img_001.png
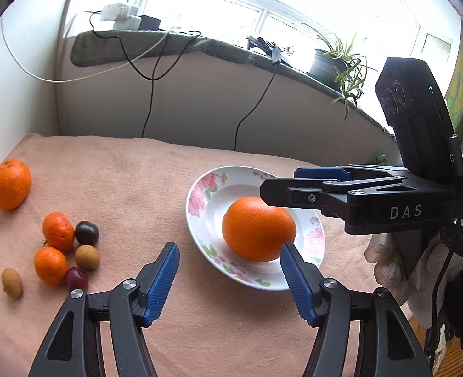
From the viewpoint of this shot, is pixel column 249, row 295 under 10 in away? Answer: yes
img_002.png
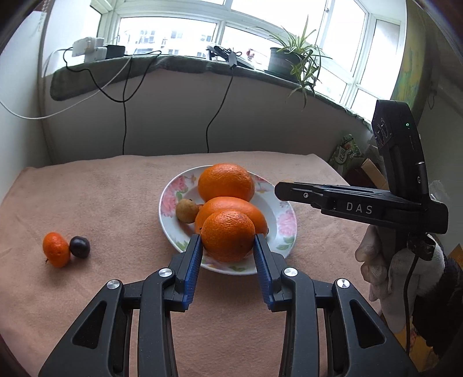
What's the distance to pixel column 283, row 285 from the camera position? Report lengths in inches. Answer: 2.9
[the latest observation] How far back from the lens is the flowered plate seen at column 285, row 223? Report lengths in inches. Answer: 8.9
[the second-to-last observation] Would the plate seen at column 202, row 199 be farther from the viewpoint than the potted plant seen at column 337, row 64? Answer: no
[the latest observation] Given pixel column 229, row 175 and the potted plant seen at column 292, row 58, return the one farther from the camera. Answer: potted plant seen at column 292, row 58
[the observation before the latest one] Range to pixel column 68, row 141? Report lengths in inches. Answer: 9.5
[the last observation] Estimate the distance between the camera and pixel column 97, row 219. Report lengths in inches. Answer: 7.4
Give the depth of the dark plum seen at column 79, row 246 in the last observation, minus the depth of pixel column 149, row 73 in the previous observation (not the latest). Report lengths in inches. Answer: -7.7
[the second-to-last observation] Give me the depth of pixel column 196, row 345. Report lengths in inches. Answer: 4.8
